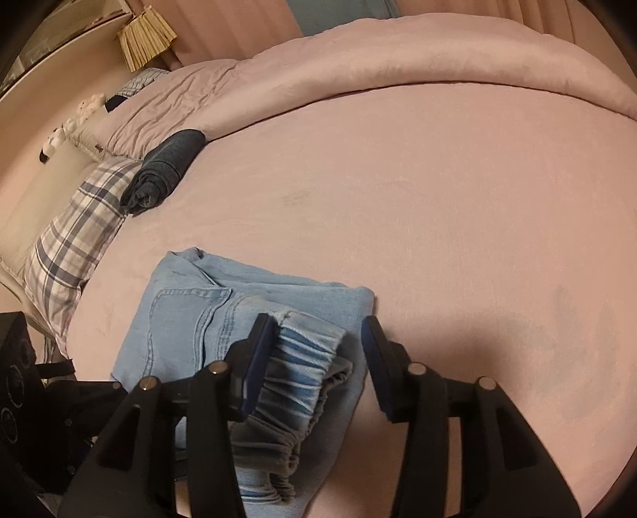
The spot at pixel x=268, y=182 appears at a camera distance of 30.0 cm.
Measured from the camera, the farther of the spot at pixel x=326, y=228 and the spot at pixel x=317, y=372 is the spot at pixel x=326, y=228.
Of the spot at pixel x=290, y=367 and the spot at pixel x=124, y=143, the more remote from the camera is the spot at pixel x=124, y=143.
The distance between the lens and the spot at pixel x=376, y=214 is 20.2 cm.
